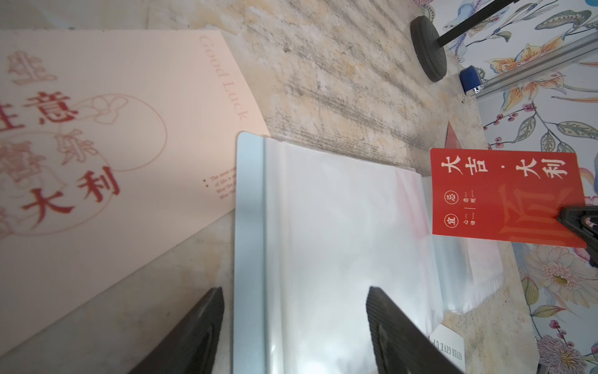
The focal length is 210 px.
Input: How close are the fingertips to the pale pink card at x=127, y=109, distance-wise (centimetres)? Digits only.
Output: 10.9
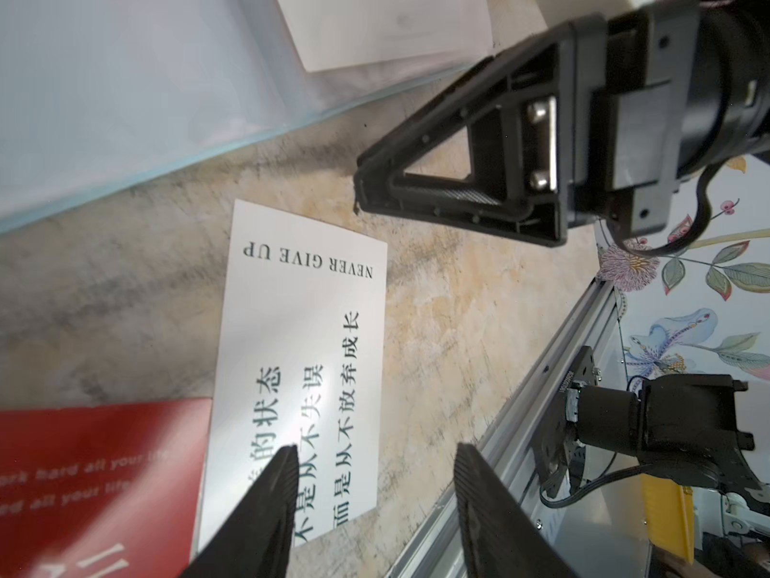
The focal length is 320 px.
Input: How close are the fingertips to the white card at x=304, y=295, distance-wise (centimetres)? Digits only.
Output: 8.7
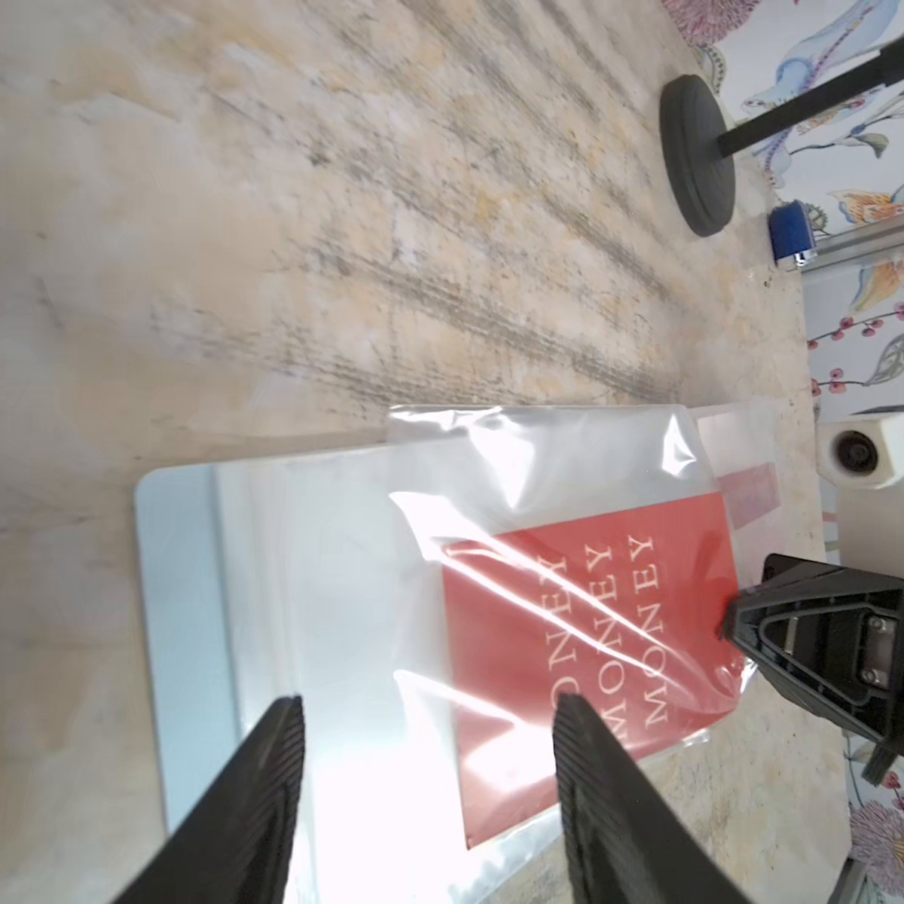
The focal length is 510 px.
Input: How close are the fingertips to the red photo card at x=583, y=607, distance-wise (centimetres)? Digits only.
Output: 10.3
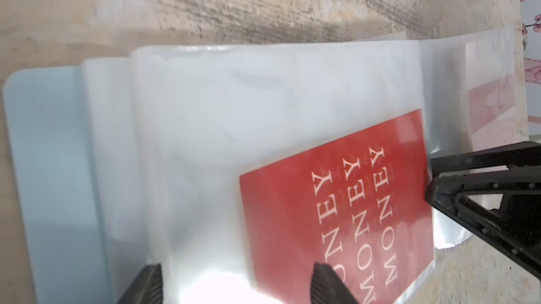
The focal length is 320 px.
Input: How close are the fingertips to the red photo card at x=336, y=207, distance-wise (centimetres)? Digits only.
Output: 6.1
